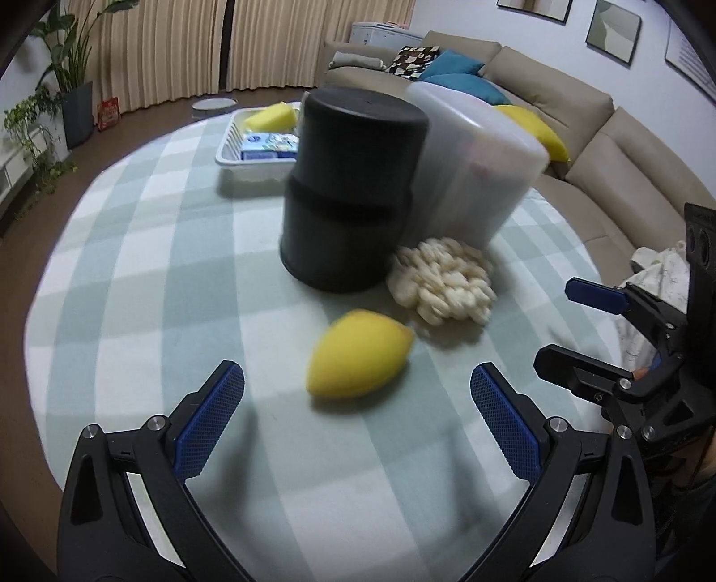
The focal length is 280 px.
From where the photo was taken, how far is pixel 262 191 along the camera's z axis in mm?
237

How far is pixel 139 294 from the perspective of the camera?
146 mm

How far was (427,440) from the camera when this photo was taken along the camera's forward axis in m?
0.128

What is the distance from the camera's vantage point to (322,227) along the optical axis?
145mm

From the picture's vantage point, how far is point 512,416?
73 mm

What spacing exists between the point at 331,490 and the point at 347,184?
0.487ft

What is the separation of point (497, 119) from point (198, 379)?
0.247 m

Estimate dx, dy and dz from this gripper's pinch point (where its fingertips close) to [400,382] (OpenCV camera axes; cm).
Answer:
(2.6, 2.0, 1.8)

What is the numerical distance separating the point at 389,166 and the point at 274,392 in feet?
0.415

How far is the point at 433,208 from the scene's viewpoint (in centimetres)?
17.4

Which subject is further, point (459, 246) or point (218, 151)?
point (218, 151)

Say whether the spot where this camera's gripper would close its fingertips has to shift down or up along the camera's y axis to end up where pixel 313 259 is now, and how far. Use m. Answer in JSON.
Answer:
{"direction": "up", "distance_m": 0.050}

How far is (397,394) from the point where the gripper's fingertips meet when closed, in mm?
37

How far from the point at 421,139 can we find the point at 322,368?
0.120m

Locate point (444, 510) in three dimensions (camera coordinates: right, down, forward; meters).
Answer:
(0.046, 0.117, 0.102)

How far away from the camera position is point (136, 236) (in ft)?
0.578

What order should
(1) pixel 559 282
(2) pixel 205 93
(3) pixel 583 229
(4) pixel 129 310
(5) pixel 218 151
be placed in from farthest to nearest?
(2) pixel 205 93
(3) pixel 583 229
(1) pixel 559 282
(5) pixel 218 151
(4) pixel 129 310

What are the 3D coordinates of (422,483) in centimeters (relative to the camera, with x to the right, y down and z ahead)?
(3.4, 10.2, 11.2)

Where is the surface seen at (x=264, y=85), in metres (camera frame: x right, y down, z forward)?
(-0.887, -1.950, 2.063)

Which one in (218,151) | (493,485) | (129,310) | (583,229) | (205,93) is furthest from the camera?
(205,93)

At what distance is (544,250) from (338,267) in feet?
0.866

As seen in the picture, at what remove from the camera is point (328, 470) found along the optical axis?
0.111m

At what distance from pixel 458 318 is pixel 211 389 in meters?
0.159

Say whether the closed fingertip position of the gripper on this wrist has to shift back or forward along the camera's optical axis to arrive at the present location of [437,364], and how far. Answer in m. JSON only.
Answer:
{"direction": "forward", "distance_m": 0.029}

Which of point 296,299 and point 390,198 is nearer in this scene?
point 390,198

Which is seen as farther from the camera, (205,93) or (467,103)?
(205,93)

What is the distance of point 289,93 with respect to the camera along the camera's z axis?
2.026m
